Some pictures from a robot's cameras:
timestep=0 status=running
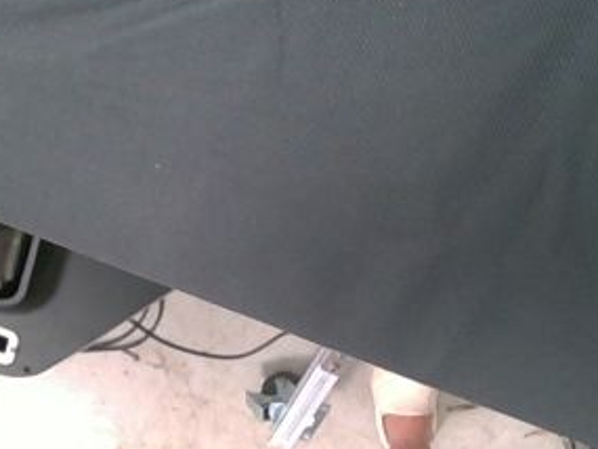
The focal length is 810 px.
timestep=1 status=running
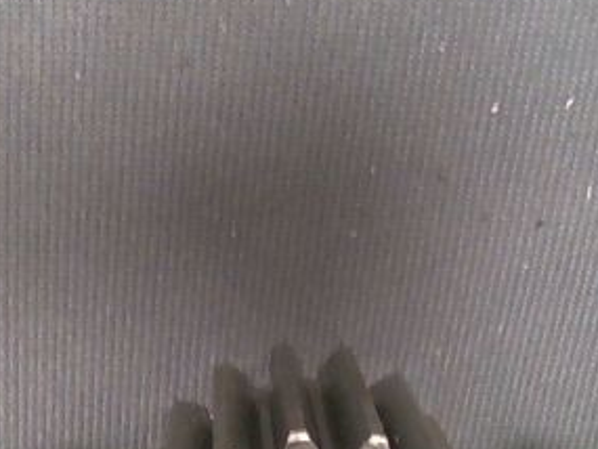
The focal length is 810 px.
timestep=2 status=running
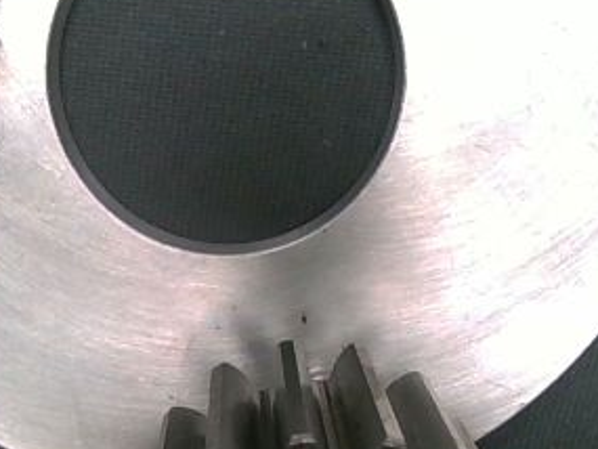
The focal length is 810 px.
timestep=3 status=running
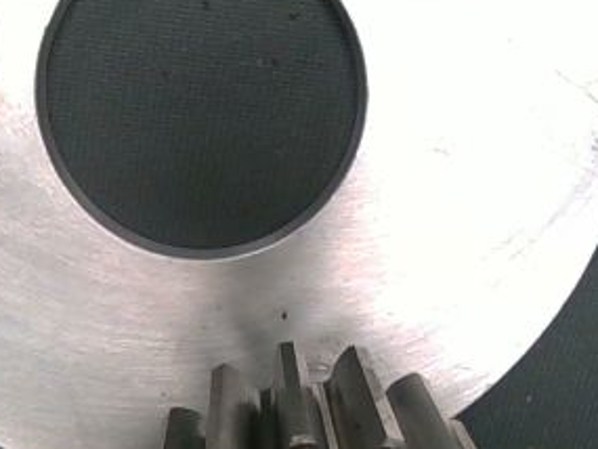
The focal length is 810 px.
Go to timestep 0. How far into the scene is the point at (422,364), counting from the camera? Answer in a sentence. It's 26.1 cm away.
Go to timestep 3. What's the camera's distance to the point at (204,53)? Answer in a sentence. It's about 13.2 cm away.
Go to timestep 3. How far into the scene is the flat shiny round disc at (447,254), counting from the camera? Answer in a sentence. Its depth is about 13.7 cm.
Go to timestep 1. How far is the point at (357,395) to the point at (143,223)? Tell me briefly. Approximately 3.5 cm.
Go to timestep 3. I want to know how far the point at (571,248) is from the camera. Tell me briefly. Somewhere near 14.0 cm.
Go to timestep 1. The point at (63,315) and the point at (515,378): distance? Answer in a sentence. I get 6.3 cm.
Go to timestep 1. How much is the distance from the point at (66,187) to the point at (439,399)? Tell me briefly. About 5.8 cm apart.
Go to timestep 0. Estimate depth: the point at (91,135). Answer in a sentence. The point at (91,135) sits about 22.7 cm away.
